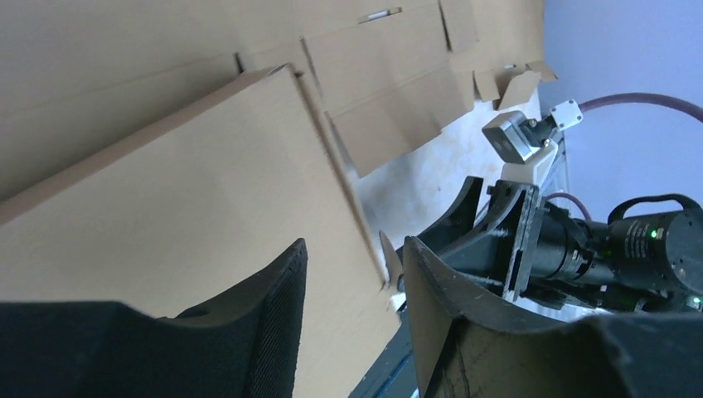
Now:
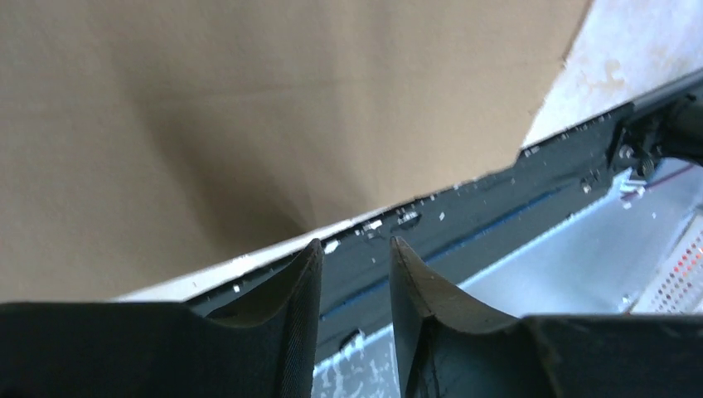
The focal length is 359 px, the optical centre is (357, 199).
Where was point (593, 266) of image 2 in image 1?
hidden
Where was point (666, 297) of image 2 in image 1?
hidden
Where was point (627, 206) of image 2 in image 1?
hidden
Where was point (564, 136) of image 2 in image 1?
hidden
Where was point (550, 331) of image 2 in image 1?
on the gripper
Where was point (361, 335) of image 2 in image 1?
out of view
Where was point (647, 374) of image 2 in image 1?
on the gripper
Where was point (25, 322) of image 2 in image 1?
on the gripper
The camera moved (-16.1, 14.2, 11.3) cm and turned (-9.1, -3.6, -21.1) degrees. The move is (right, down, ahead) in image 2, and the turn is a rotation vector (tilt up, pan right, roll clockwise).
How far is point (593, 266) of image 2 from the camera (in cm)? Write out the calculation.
Same point in image 1: hidden, so can't triangulate
Depth ≈ 51.8 cm
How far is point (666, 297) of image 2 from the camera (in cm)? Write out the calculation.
Same point in image 1: hidden, so can't triangulate
Depth ≈ 76.1 cm
